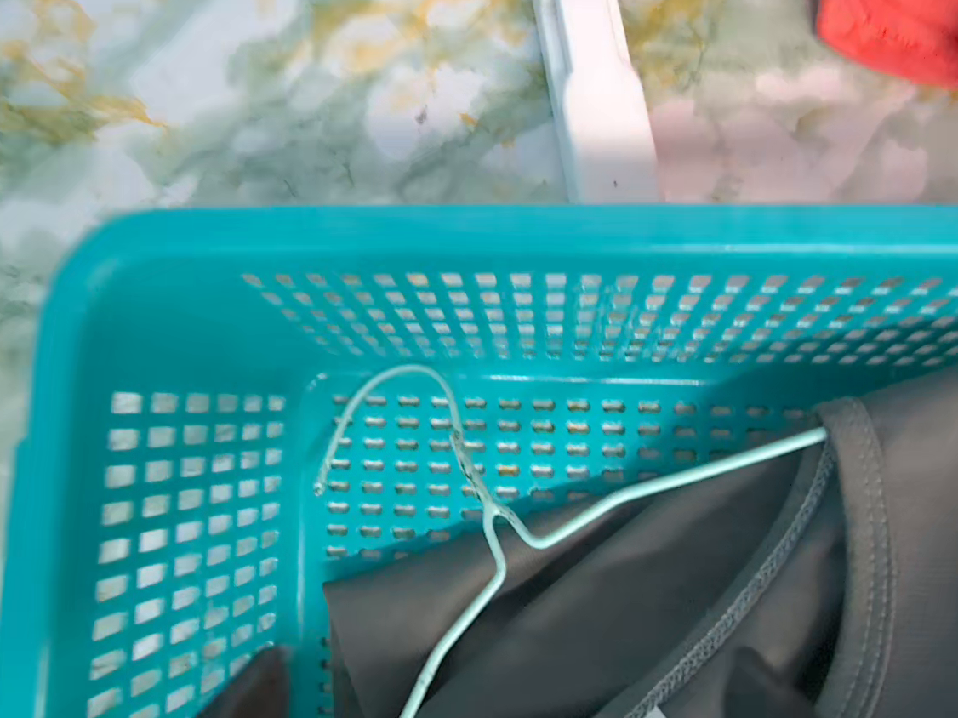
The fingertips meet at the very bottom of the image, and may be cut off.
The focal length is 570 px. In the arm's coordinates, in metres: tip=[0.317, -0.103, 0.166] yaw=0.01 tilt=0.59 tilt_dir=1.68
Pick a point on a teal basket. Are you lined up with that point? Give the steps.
Teal basket: pixel (633, 339)
Spot straight below the gripper: (514, 530)
Offset right in the picture ≈ 0.047 m
Offset up in the picture ≈ 0.071 m
Picture right, in the arm's axes = (cos(yaw), sin(yaw)) = (cos(0.01), sin(0.01)) = (1.000, 0.010)
Picture up, in the arm's axes = (-sin(yaw), cos(yaw)) = (-0.010, 1.000)
Move = offset right × picture right + offset up × picture up = 0.047 × (1.000, 0.010) + 0.071 × (-0.010, 1.000) = (0.046, 0.071) m
Goal = tip + move = (0.317, -0.103) + (0.046, 0.071) = (0.363, -0.032) m
Length of the move = √(0.046² + 0.071²) = 0.085 m
Lined up (within 0.02 m)? 0.085 ≥ 0.02, so no
